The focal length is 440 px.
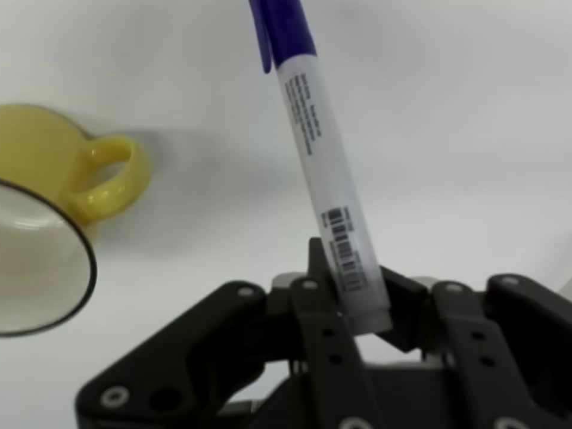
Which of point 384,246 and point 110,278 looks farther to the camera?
point 384,246

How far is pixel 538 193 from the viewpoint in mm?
358

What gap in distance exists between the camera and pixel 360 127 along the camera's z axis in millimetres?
288

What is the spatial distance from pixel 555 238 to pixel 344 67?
0.261 meters

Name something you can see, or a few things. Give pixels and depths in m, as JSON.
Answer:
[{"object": "thin white pen", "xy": [328, 170], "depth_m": 0.140}]

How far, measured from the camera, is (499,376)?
8.5 centimetres

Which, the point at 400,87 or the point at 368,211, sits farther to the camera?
the point at 368,211

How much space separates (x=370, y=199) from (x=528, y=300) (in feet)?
0.697

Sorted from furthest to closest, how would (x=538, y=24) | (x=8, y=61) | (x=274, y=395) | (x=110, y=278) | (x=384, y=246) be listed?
(x=384, y=246) → (x=110, y=278) → (x=538, y=24) → (x=8, y=61) → (x=274, y=395)

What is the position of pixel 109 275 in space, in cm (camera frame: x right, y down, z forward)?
(-13.2, 4.6, 31.9)

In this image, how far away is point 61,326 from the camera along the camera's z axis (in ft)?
1.108

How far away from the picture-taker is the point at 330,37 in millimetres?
248

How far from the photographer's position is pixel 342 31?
0.814 feet

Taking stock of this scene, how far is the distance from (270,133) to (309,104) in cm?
13.6

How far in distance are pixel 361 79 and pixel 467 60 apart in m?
0.066

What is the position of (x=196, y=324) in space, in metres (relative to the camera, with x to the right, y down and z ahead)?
(-0.022, 0.027, 0.106)

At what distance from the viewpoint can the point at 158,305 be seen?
0.348 m

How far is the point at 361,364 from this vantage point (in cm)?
8.9
